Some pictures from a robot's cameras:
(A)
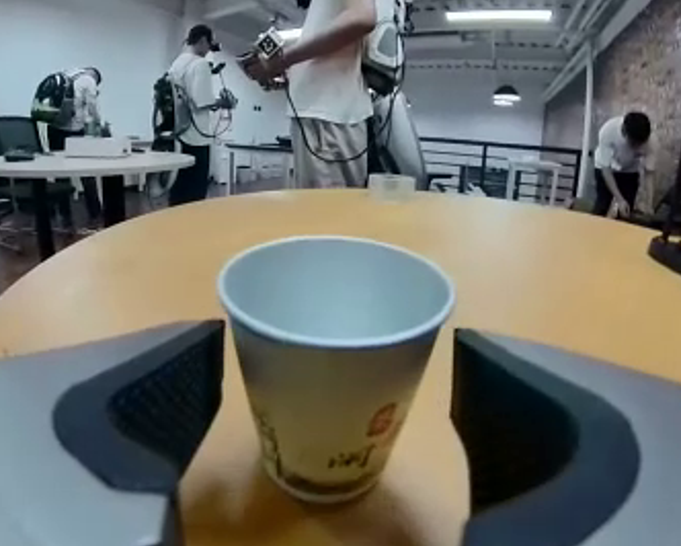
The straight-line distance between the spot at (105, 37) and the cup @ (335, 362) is 4.395 m.
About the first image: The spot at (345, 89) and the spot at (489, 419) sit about 1.061 m from each other.
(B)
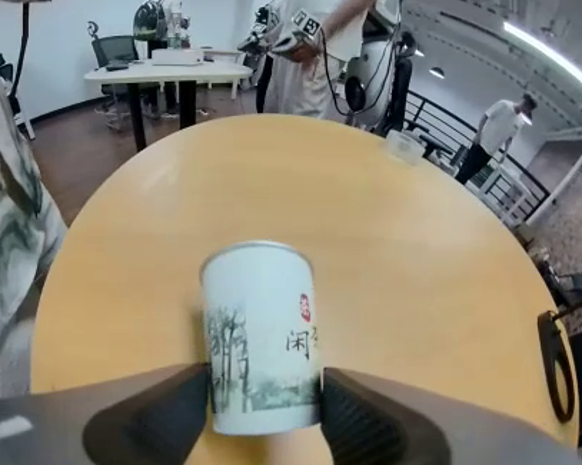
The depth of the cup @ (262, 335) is 0.084 m.
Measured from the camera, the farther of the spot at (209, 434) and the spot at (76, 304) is the spot at (76, 304).
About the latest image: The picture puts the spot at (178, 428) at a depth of 0.056 m.
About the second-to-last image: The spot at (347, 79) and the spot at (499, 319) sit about 0.952 m from each other.
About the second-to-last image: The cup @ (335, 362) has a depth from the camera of 0.081 m.
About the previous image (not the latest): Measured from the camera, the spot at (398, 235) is 0.455 m away.
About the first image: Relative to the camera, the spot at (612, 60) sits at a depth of 2.271 m.
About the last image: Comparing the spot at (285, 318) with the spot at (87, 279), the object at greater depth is the spot at (87, 279).
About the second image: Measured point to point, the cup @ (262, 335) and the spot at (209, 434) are 0.084 m apart.
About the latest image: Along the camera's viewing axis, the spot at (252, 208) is 0.247 m out.
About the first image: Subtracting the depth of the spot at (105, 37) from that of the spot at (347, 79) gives -1.451 m.
